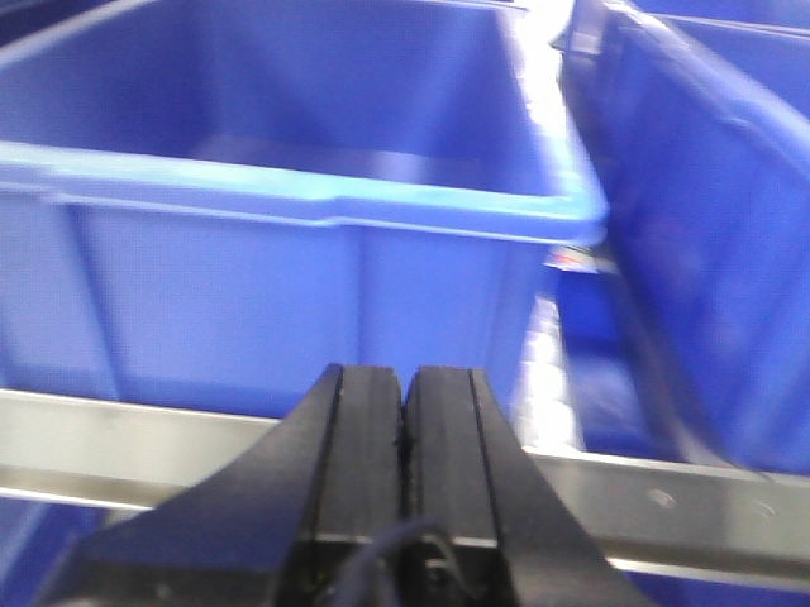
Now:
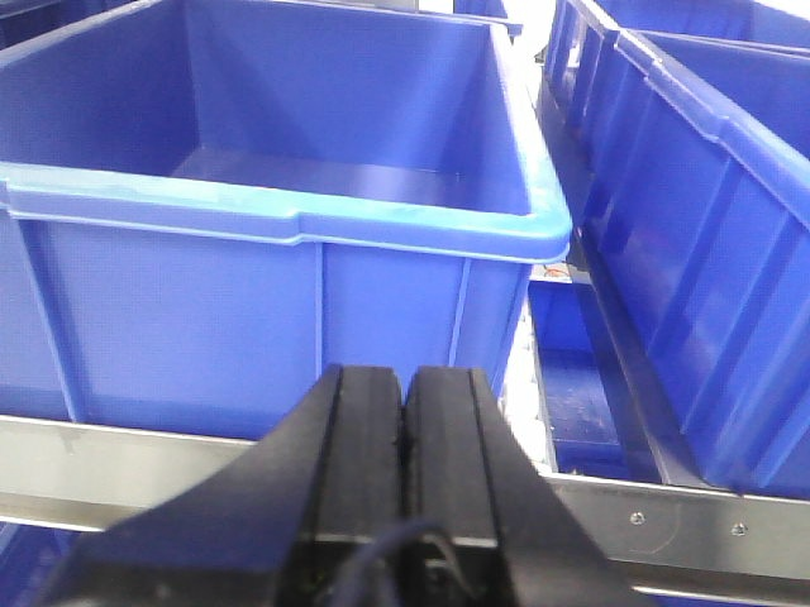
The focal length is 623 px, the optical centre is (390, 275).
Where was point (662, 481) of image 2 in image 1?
[687, 459]
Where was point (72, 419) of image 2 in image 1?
[108, 399]
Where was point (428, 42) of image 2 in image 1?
[439, 28]
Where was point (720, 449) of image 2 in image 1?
[745, 427]
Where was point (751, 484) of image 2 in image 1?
[774, 462]
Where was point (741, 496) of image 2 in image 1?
[764, 473]
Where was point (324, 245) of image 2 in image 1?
[360, 228]
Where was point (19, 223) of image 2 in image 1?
[62, 206]
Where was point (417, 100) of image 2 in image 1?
[433, 86]
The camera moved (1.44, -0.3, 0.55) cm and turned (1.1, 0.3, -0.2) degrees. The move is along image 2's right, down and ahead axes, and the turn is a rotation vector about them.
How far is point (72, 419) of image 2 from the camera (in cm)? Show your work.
Same point in image 1: (108, 399)
Lens distortion: small
Without the rotation = (108, 399) rotated by (-1.1, -0.3, 0.2) degrees = (102, 411)
Parallax in x = 102 − 72 = 30 px
Pixels from centre = 102 − 390 = -288 px
Depth = (focal length × move right − pixels from centre × move ahead) / parallax = (623 × 1.44 − (-288) × 0.55) / 30 = (897.12 − (-158.4)) / 30 = 1055.52 / 30 = 35.2 cm
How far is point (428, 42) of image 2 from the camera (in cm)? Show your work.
Same point in image 1: (439, 28)
Lens distortion: small
Without the rotation = (439, 28) rotated by (-1.1, -0.3, 0.2) degrees = (436, 42)
Parallax in x = 436 − 428 = 8 px, too small to triangulate
Estimated depth ≈ 63.2 cm
